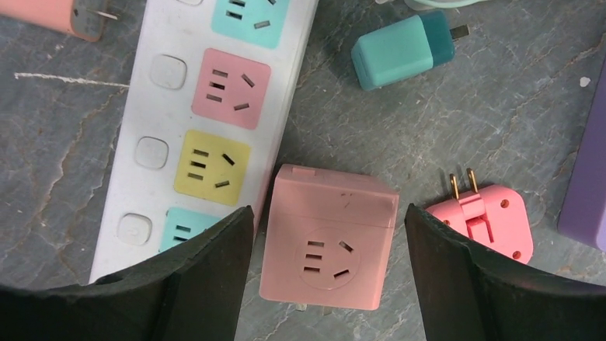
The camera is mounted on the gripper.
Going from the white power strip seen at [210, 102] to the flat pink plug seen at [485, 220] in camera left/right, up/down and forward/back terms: 15.8 centimeters to the right, 6.5 centimeters down and 4.1 centimeters forward.
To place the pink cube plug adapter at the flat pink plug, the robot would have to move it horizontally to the right in the image.
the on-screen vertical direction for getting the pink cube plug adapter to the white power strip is up
